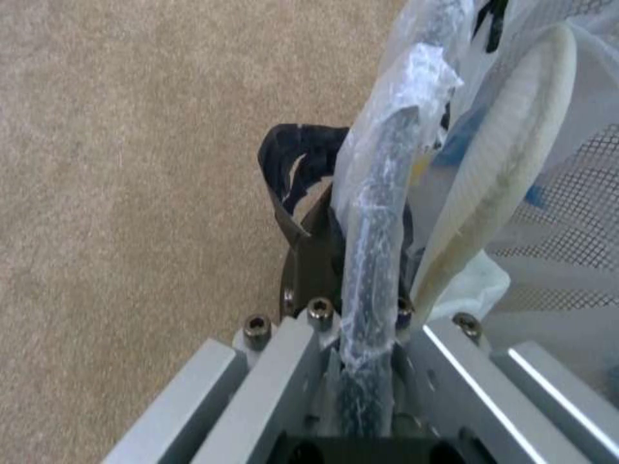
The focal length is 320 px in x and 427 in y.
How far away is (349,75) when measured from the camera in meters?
0.479

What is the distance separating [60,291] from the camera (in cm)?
32.7

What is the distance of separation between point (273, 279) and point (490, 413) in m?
0.318

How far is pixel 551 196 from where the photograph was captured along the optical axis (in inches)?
7.92

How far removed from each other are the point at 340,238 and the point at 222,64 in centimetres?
39.1

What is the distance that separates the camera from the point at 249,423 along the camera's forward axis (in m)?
0.065

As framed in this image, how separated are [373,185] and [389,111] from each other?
1.8 cm

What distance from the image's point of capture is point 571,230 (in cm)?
19.9

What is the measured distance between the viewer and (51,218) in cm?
34.6

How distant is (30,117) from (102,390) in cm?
26.7

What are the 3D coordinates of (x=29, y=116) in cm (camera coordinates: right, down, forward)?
(-33.9, -10.7, 37.6)

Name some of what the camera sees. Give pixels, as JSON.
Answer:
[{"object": "white slipper", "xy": [509, 160]}]

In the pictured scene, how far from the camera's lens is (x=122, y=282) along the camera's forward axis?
0.340m

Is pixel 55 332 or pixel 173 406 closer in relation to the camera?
pixel 173 406

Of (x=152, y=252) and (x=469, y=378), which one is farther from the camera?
(x=152, y=252)

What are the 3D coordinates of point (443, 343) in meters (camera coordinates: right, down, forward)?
(0.035, 0.021, 0.081)

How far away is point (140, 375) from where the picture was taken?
1.047 ft

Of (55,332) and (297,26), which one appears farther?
(297,26)
